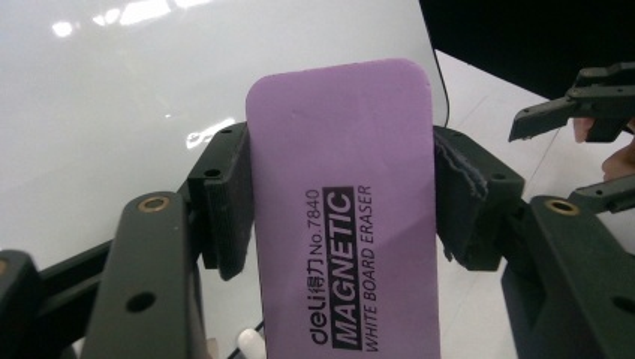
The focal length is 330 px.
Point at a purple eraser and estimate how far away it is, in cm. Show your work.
Position in the image: (340, 118)
Edge pixels: (256, 214), (433, 208)
Apparent size = sqrt((433 - 256)^2 + (214 - 208)^2) = 177 px
Actual size: about 5.2 cm
Depth = focal length * actual size / apparent size = 330 * 5.2 / 177 = 9.7 cm
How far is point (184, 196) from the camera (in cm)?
8.1
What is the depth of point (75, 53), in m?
0.13
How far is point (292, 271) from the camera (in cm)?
9.9
